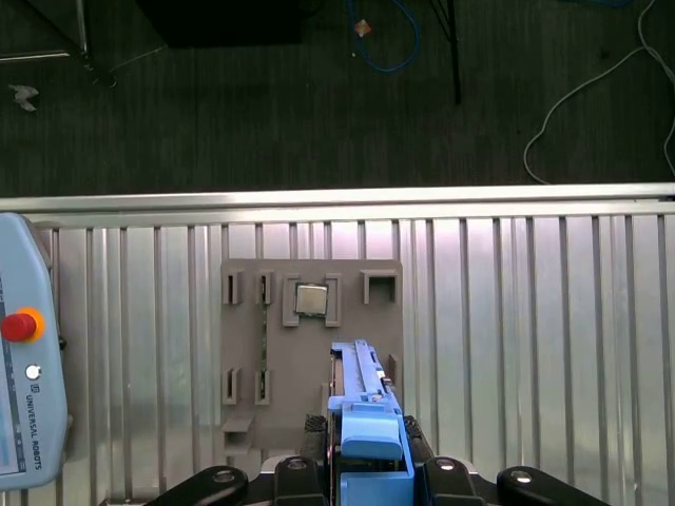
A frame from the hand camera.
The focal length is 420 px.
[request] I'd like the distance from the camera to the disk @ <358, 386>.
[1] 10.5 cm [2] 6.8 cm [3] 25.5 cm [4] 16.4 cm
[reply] 4
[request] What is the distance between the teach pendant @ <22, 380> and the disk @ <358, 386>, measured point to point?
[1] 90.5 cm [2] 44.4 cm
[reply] 2
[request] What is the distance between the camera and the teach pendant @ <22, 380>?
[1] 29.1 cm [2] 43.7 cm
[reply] 2
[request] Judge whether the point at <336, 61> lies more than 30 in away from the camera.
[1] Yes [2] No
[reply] 1
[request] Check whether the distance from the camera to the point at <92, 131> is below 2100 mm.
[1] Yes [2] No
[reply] 1
